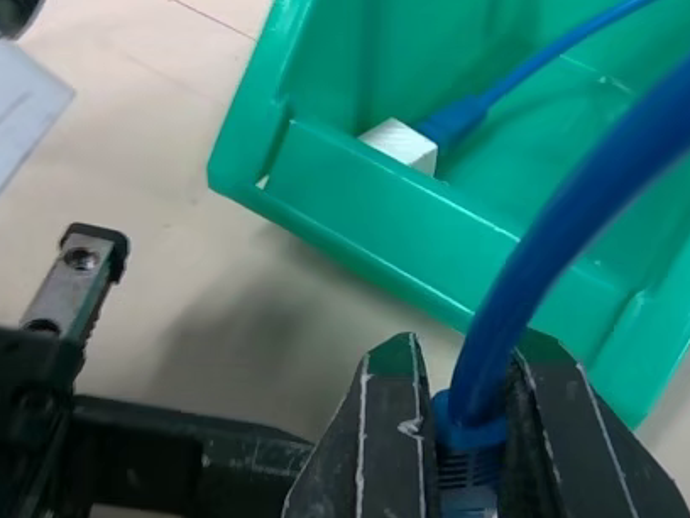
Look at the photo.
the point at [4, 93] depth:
7.3 centimeters
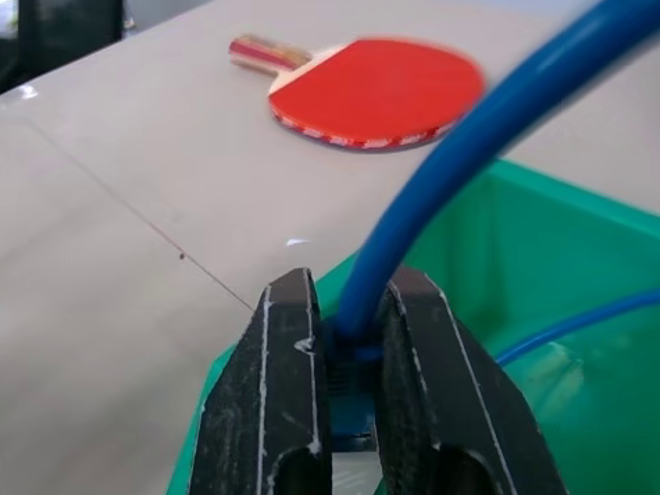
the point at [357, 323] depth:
7.8 centimeters
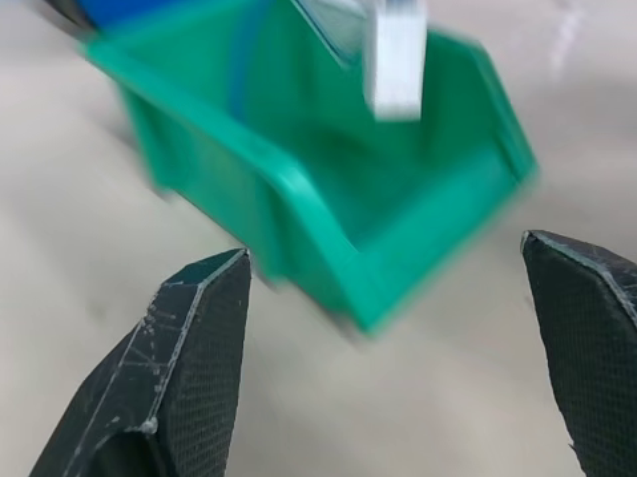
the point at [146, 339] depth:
6.9 centimeters
